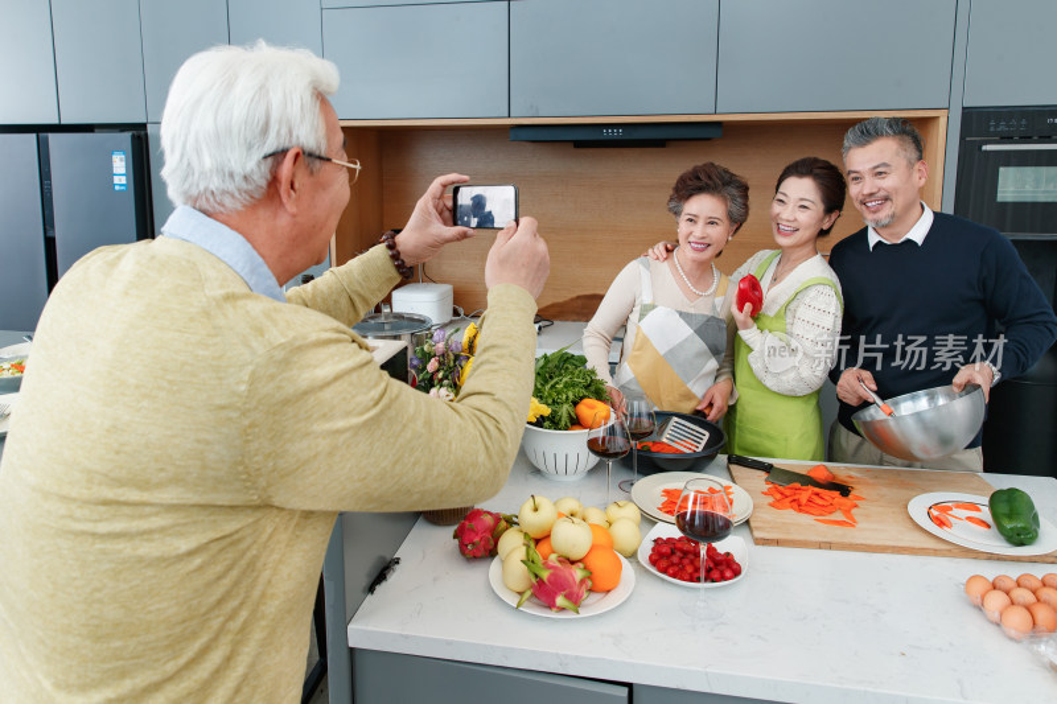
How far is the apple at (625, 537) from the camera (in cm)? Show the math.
Endpoints: (625, 518), (625, 557)
True span ≈ 6.4 cm
Span in pixels = 557 - 518 = 39 px
Focal length ≈ 760 px
Distance from the camera = focal length * true span / span in pixels = 760 * 6.4 / 39 = 124.7 cm
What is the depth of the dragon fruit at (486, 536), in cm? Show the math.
Endpoints: (457, 524), (514, 524)
True span ≈ 9.2 cm
Span in pixels = 514 - 457 = 57 px
Distance from the camera = focal length * true span / span in pixels = 760 * 9.2 / 57 = 122.7 cm
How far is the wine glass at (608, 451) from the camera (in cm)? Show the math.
Endpoints: (614, 413), (608, 503)
True span ≈ 15.8 cm
Span in pixels = sqrt((614 - 608)^2 + (503 - 413)^2) = 90 px
Distance from the camera = focal length * true span / span in pixels = 760 * 15.8 / 90 = 133.4 cm
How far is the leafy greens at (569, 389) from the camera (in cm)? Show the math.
Endpoints: (564, 349), (564, 430)
True span ≈ 16.4 cm
Span in pixels = 430 - 349 = 81 px
Distance from the camera = focal length * true span / span in pixels = 760 * 16.4 / 81 = 153.9 cm
